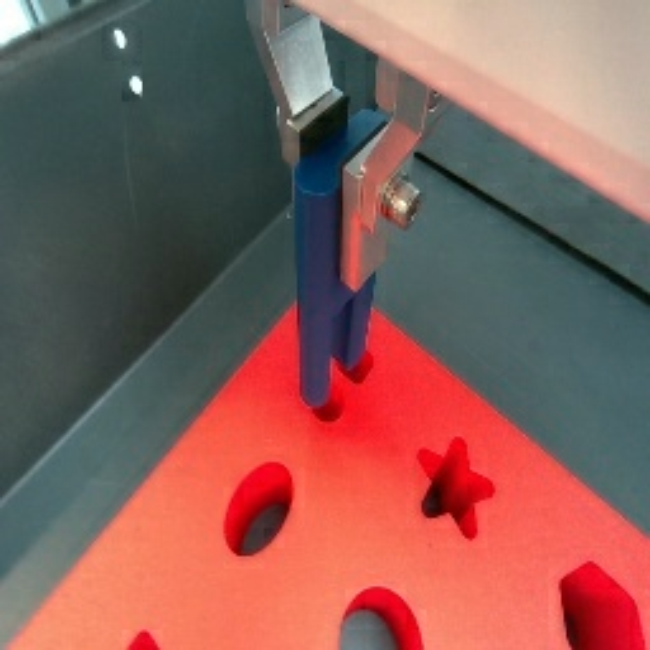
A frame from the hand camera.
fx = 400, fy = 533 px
Relative to the camera, pixel (x=603, y=265) sits at a depth of 32 cm.
The camera sees pixel (x=443, y=303) at a depth of 31 cm.
Relative to the camera, pixel (x=460, y=321) sits at a depth of 30 cm.
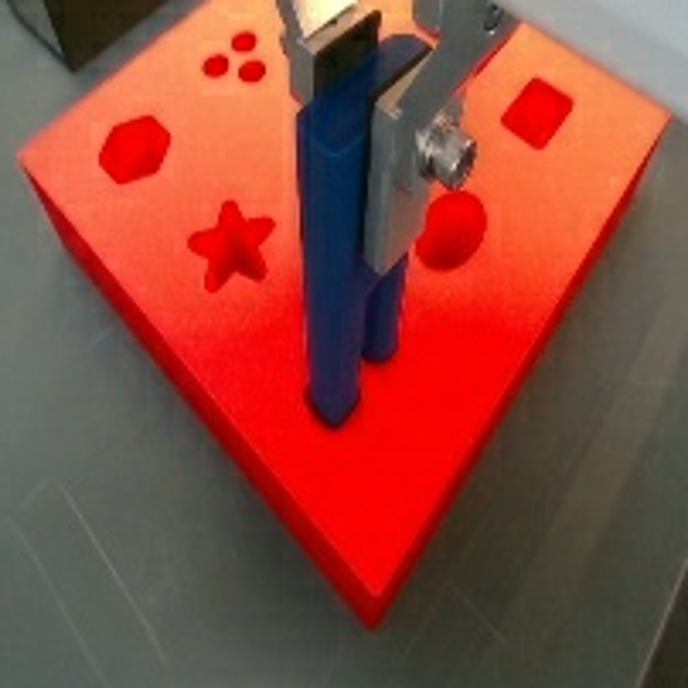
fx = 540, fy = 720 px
Relative to the camera, pixel (x=516, y=301) sits at a depth of 22 cm.
The camera sees pixel (x=539, y=209) at a depth of 24 cm.
Relative to the camera, pixel (x=206, y=369) sits at a depth of 20 cm.
